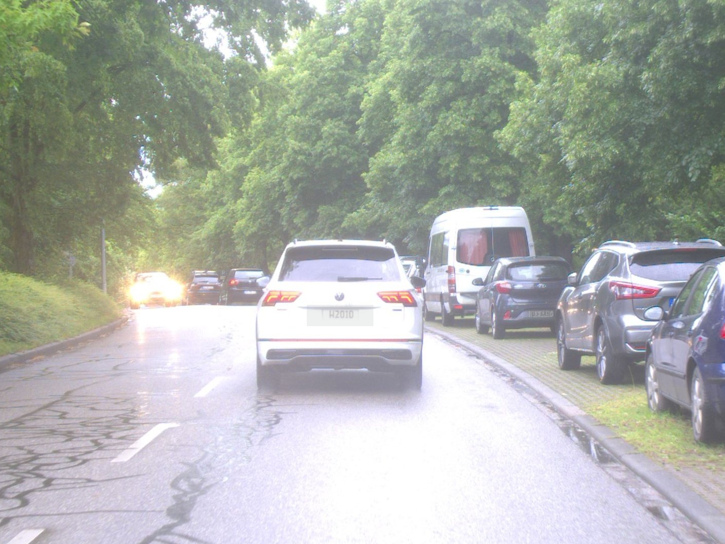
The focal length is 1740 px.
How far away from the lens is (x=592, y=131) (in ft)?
93.6

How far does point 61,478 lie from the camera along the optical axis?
11.5 meters

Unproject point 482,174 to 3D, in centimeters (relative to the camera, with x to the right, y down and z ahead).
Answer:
(415, -336, 6024)

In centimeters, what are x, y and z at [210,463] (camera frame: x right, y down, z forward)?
(-106, 133, 1223)

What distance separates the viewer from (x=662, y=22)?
91.4 ft

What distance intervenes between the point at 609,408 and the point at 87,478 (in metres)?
6.29

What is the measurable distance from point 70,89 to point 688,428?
2755 centimetres

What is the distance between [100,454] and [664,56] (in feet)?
57.0

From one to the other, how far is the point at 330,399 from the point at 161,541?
8.88 m

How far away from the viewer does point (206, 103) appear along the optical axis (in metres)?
41.6

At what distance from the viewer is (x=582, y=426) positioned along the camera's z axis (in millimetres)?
15328

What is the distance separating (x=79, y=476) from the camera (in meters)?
11.7

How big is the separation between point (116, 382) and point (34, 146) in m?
22.4

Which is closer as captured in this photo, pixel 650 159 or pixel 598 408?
pixel 598 408

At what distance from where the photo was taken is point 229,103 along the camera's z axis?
41.6 m

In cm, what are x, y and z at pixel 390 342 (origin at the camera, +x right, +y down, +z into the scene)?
(29, 71, 1785)

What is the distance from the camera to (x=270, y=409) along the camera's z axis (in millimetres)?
16443

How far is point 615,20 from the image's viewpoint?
32.1m

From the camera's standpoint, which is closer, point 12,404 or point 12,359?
point 12,404

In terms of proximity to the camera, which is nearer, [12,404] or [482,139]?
[12,404]

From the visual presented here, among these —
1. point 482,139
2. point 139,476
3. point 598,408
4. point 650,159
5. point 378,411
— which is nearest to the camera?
point 139,476

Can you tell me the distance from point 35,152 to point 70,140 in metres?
2.30

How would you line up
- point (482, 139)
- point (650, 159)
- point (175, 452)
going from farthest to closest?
1. point (482, 139)
2. point (650, 159)
3. point (175, 452)
